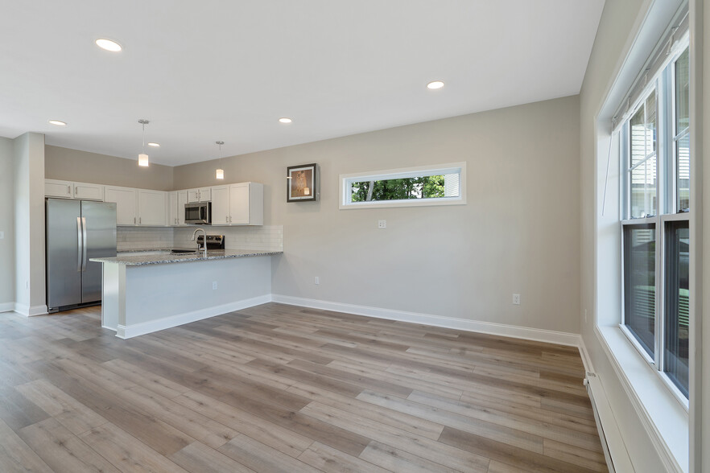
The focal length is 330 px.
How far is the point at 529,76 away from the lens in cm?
302

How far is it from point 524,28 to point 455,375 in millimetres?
2677

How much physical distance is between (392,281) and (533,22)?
3099mm

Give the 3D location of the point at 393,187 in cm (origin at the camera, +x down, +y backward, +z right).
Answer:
(-67, -458, 52)

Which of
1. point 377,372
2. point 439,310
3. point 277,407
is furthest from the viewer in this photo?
point 439,310

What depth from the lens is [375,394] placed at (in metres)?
2.48

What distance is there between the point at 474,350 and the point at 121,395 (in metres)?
3.04

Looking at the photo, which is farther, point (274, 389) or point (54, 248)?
point (54, 248)

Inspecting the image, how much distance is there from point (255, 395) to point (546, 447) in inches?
74.8

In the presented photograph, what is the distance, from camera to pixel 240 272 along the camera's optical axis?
5176 mm

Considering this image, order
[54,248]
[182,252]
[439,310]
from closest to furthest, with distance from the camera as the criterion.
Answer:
[439,310] → [54,248] → [182,252]

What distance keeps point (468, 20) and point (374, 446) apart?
275 cm

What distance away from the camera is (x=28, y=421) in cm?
212

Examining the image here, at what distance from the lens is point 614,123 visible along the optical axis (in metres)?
2.22

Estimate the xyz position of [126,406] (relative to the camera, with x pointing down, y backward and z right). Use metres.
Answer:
(1.17, -2.31, -1.57)

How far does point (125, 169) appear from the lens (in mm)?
6344

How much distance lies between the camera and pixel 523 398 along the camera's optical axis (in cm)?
239

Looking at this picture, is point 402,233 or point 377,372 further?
point 402,233

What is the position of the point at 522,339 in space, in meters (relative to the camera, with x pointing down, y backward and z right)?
(1.12, -3.65, 1.82)

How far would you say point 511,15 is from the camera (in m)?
2.21

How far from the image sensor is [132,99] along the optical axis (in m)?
3.52

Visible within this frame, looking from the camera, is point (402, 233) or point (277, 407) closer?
point (277, 407)

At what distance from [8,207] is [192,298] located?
3247 millimetres
